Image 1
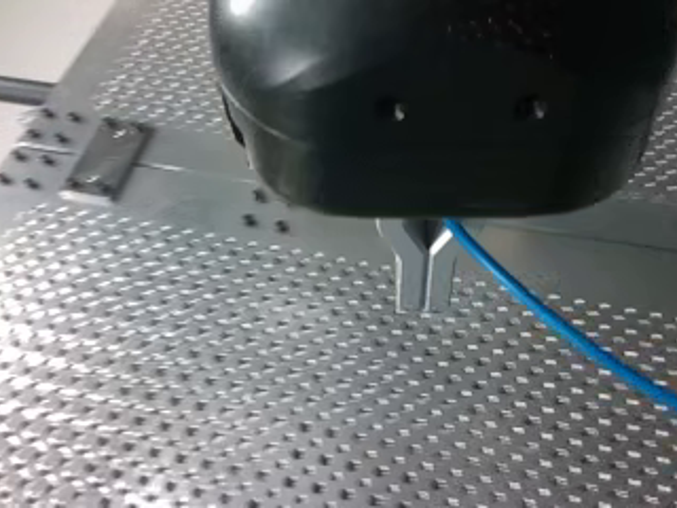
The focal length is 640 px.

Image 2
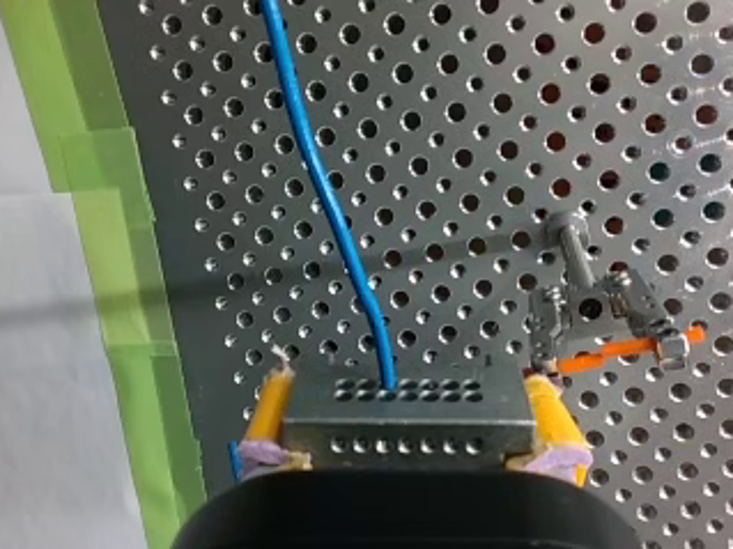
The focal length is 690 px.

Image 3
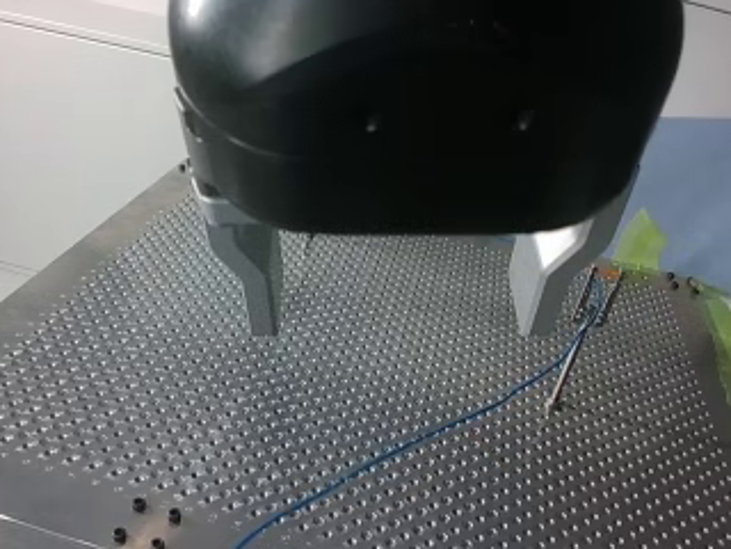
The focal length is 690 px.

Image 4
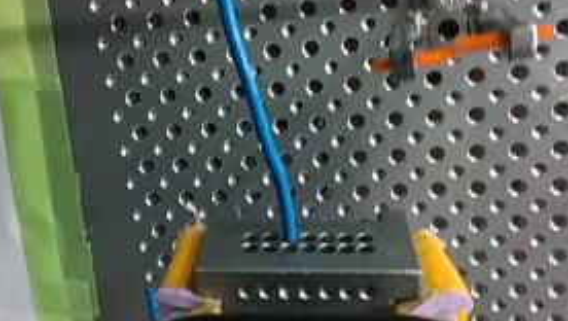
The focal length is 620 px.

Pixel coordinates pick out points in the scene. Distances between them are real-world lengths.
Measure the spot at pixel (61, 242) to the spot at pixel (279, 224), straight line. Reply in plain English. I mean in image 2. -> They're about 11.8 centimetres apart.
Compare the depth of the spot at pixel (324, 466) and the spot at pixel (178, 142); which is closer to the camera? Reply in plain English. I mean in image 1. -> The spot at pixel (324, 466) is the nearer one.
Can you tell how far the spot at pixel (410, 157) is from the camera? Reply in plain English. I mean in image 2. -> 31.2 centimetres from the camera.
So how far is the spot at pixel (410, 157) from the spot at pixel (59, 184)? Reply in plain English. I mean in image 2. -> The distance is about 17.8 centimetres.
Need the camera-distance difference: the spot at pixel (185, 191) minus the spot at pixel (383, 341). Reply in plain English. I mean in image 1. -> It's 10.1 centimetres farther away.
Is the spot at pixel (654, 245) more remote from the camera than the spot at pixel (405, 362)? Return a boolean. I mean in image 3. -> true
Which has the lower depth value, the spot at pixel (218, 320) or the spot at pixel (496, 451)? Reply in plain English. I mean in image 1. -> That would be the spot at pixel (496, 451).
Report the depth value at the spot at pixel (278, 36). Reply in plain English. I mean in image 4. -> Its depth is about 31.4 centimetres.
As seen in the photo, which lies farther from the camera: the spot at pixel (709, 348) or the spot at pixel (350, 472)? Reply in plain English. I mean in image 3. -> Farther: the spot at pixel (709, 348)
